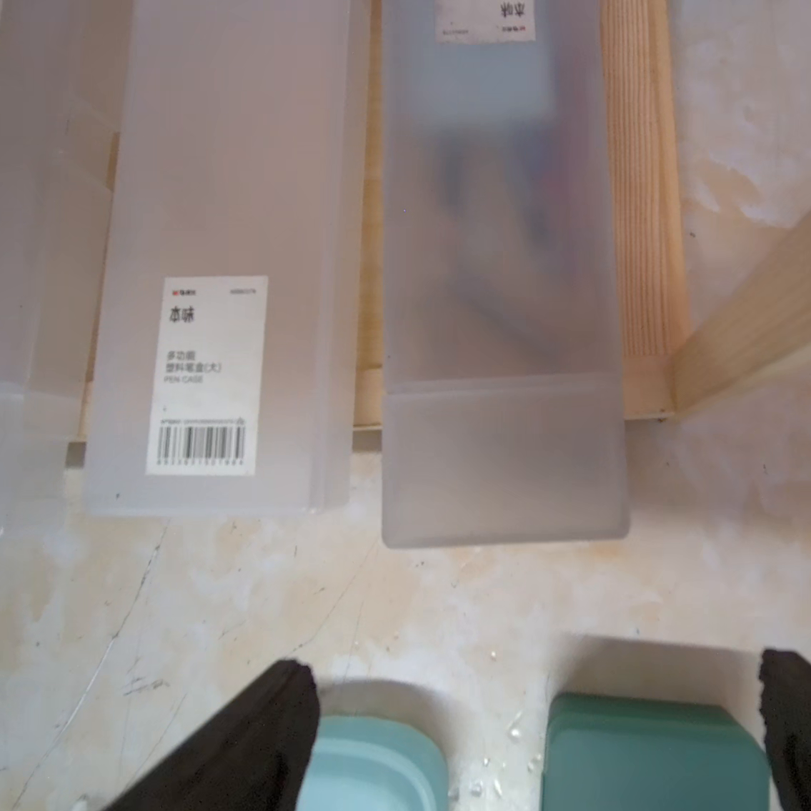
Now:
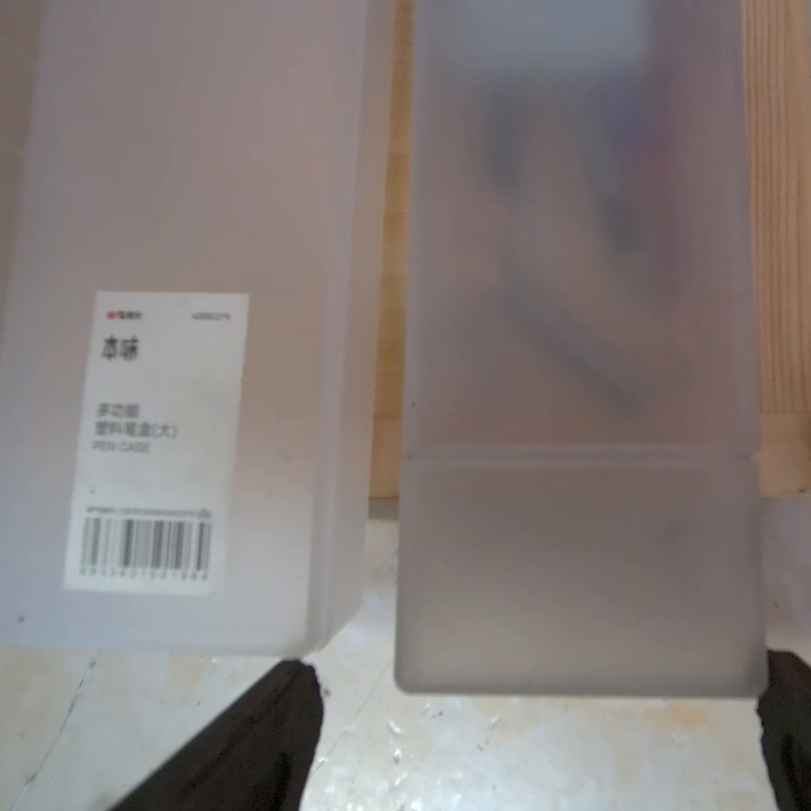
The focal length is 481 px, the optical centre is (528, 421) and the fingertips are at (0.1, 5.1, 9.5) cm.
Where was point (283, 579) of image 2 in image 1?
[293, 463]
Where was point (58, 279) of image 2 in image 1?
[136, 272]
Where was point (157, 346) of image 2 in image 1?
[207, 312]
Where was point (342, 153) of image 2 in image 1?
[328, 175]
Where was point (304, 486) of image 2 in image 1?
[307, 401]
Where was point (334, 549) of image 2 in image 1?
[328, 442]
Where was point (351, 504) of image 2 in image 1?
[340, 413]
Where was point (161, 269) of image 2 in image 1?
[207, 262]
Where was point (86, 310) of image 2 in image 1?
[158, 290]
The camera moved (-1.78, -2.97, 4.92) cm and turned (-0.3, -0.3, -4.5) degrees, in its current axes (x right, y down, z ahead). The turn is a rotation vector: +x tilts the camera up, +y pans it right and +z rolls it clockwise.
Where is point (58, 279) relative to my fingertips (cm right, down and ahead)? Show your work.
Same point in image 1: (136, 272)
Lens distortion: small
With the camera's turn undone = (136, 272) rotated by (0.3, 0.3, 4.5) degrees = (152, 240)
Disparity in x = 152 − 58 = 94 px
Pixels from centre = 152 − 528 = -376 px
Depth = (focal length × move right − pixels from centre × move ahead) ÷ disparity = (481 × (-1.78) − (-376) × 4.92) ÷ 94 = (-856.18 − (-1849.92)) ÷ 94 = 993.74 ÷ 94 = 10.6 cm
Right of the camera ≈ -10.4 cm
Down from the camera ≈ -2.9 cm
Offset = (right, down, depth) − fingertips = (-10.4, -2.9, 10.6) − (0.1, 5.1, 9.5) = (-10.5, -8.0, 1.1) cm
Between the fingers? no
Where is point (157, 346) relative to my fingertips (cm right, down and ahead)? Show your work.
Same point in image 1: (207, 312)
Lens distortion: small, but non-square pixels can throw off triangulation
Depth ≈ 10.3 cm
Right of the camera = (x − centre x) × depth ÷ focal length = (157 − 528) × 10.3 ÷ 481 = -7.9 cm
Down from the camera = (y − centre y) × depth ÷ focal length = (346 − 421) × 10.3 ÷ 481 = -1.6 cm
Offset = (right, down, depth) − fingertips = (-7.9, -1.6, 10.3) − (0.1, 5.1, 9.5) = (-8.0, -6.7, 0.8) cm
Between the fingers? no
